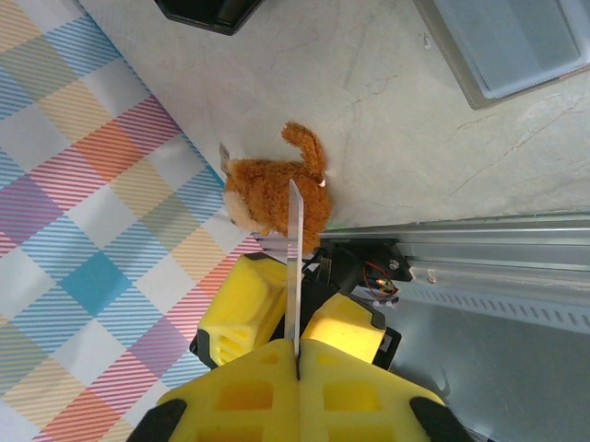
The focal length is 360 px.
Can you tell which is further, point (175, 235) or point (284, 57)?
point (175, 235)

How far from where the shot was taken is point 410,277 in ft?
1.560

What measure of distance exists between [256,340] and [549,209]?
0.274m

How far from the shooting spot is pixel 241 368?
0.244 ft

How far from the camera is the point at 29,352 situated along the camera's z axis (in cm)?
59.6

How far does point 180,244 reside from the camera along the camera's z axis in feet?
2.399

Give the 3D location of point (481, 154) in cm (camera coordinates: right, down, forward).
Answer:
(15.6, -5.6, 29.3)

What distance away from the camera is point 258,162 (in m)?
0.508

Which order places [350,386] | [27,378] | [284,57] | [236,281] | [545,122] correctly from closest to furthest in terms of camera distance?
1. [350,386]
2. [236,281]
3. [545,122]
4. [284,57]
5. [27,378]

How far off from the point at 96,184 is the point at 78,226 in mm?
82

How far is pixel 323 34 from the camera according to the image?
1.051 feet

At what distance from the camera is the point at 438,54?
263mm

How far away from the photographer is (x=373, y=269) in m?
0.514

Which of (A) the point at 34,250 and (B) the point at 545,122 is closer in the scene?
(B) the point at 545,122

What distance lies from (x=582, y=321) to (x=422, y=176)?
202mm

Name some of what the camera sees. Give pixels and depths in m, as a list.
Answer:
- plush toy [276,198]: 0.441 m

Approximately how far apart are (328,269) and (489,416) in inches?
14.49

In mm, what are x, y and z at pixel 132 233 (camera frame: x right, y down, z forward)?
(-301, 21, 686)
